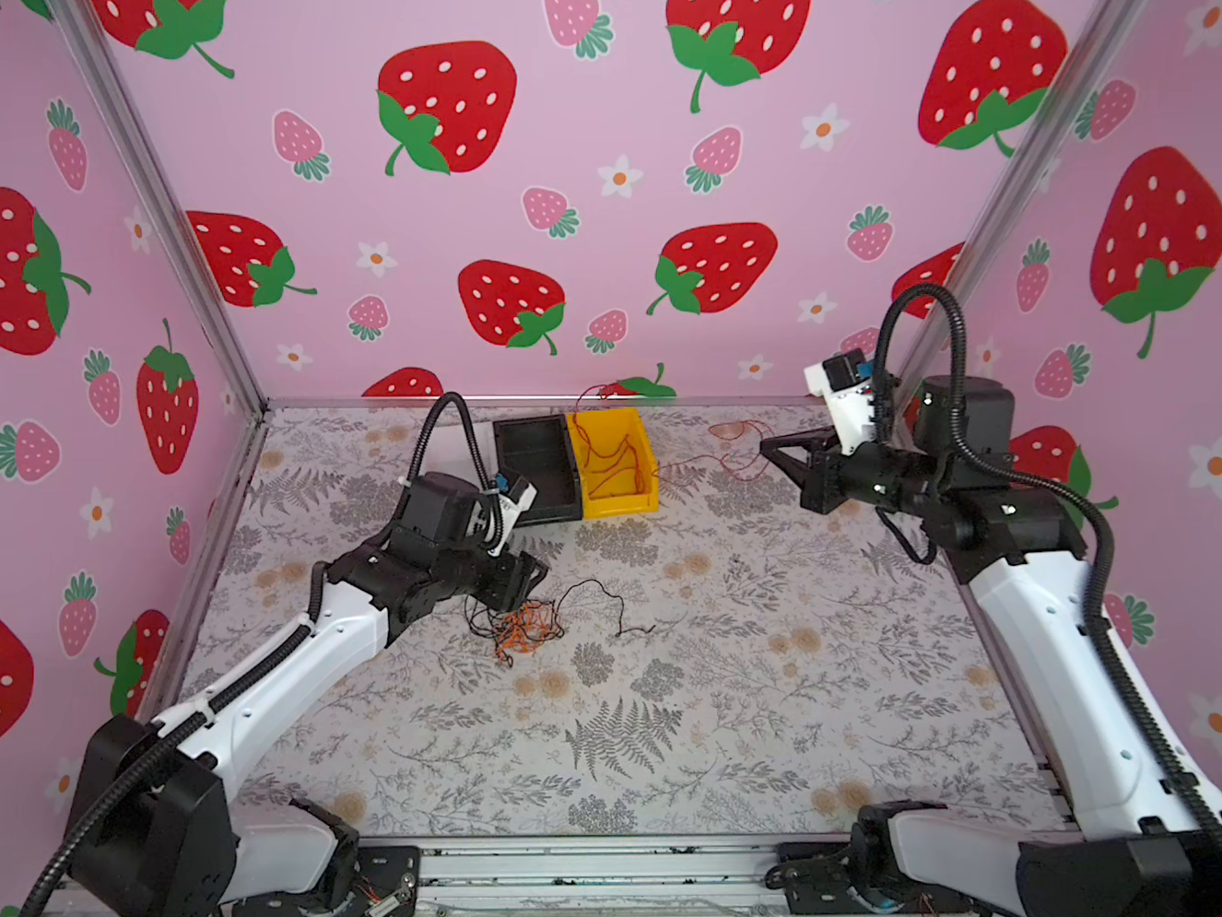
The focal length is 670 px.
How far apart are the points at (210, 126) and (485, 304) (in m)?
0.45
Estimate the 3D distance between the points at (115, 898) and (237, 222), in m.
0.87
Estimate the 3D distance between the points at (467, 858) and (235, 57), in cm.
100.5
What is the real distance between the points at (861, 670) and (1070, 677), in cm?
50.2
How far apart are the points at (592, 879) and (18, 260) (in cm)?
92.6
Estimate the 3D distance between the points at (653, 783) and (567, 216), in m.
0.79
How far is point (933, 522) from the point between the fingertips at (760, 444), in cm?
21.2
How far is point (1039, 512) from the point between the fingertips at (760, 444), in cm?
26.5
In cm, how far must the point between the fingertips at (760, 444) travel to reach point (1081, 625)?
32.7
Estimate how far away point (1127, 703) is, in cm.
42.1
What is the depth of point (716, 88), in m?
0.86
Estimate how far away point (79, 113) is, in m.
0.81
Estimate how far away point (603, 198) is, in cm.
97.7
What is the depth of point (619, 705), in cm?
88.3
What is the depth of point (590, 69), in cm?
84.6
